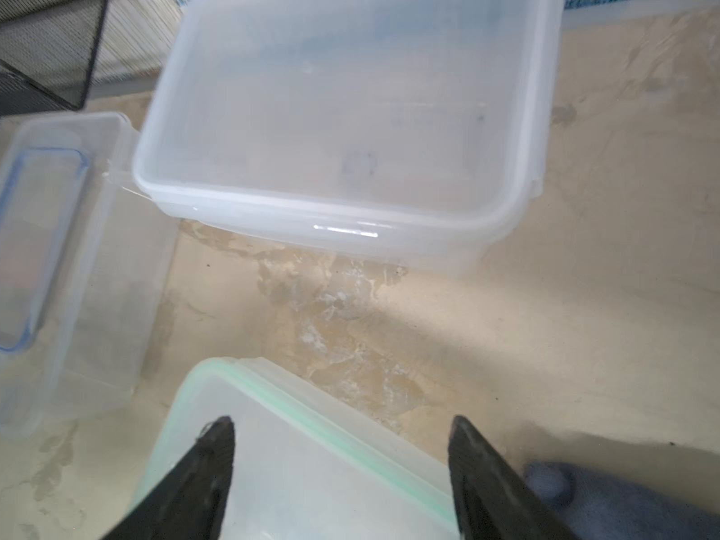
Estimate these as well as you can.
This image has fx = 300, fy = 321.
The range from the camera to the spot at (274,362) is 10 inches.
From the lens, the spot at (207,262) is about 12 inches away.
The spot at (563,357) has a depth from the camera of 8 inches.
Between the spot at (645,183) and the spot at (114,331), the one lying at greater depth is the spot at (114,331).
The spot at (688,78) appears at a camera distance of 9 inches.
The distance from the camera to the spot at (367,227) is 6 inches.
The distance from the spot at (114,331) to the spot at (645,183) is 17 inches.
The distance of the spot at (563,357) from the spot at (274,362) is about 8 inches.
